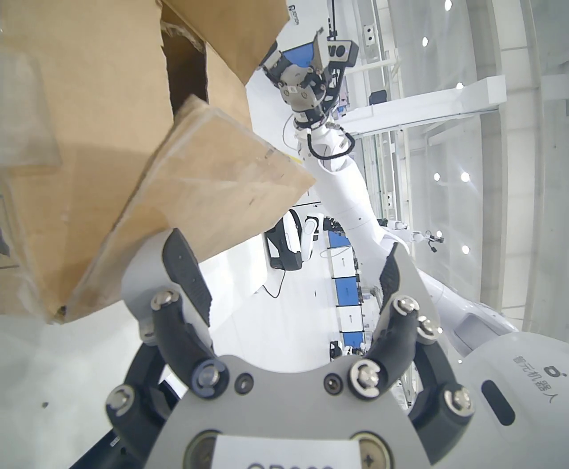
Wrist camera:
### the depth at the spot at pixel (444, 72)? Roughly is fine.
Estimated at 447cm.

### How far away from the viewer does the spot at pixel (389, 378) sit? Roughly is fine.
Its depth is about 6cm.

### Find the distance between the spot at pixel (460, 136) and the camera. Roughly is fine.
I'd estimate 466cm.

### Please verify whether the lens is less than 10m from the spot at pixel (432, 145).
yes

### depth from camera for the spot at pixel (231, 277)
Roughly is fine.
Looks like 56cm.

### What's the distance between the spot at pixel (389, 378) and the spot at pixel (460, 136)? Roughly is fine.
Best guess: 648cm.

